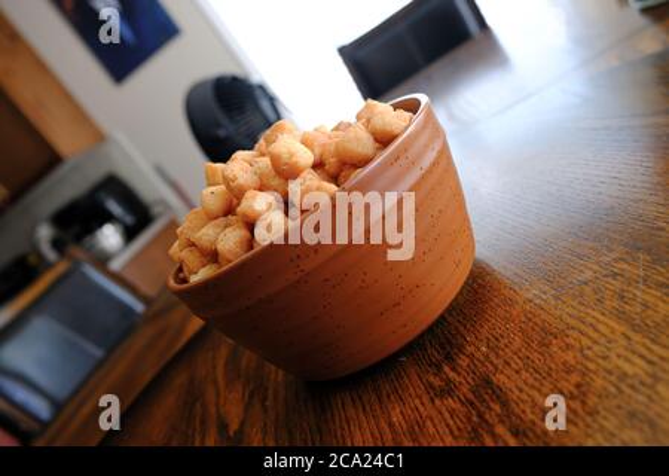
Judging by the image, how wide do you think the fried dough cube at (290,156) is?
0.8 in.
In the real world, how long is the pile of snacks at (268,180)?
5.2 in.
how far is it the fried dough cube at (290,156) to the pile of snacks at (268,180)
0.7 in.
